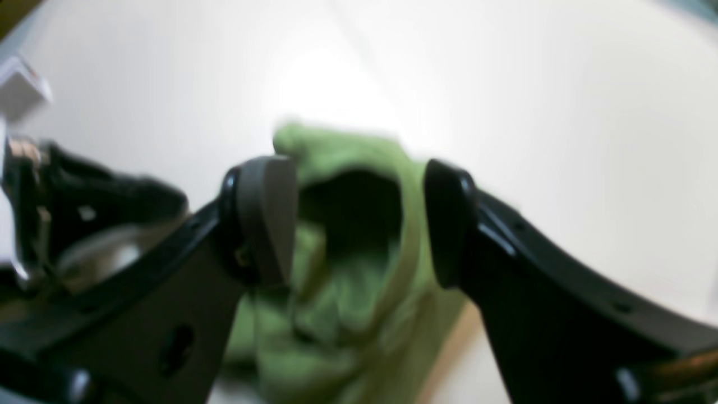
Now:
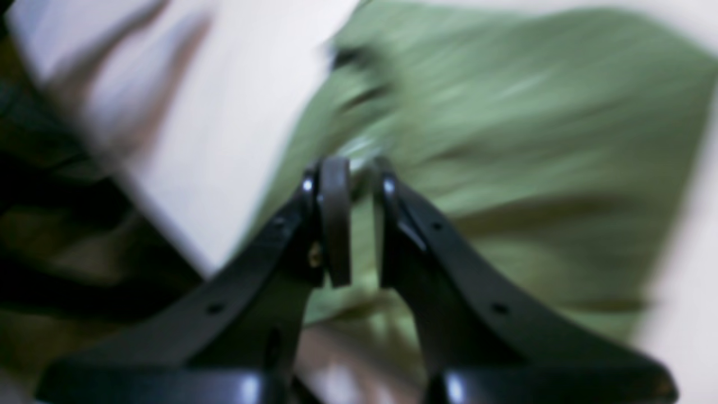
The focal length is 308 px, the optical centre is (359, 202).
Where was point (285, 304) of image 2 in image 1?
on the gripper
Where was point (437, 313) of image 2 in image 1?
on the gripper
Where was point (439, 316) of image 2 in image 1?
on the gripper
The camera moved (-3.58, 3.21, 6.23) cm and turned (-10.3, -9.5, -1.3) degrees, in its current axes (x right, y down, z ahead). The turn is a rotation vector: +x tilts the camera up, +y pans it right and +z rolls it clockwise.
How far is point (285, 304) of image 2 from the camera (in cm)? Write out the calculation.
Match in image 1: it moves with the camera, so can't triangulate
Estimated depth ≈ 7.7 cm
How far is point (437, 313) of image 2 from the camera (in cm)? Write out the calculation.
Match in image 1: it moves with the camera, so can't triangulate
Estimated depth ≈ 7.2 cm
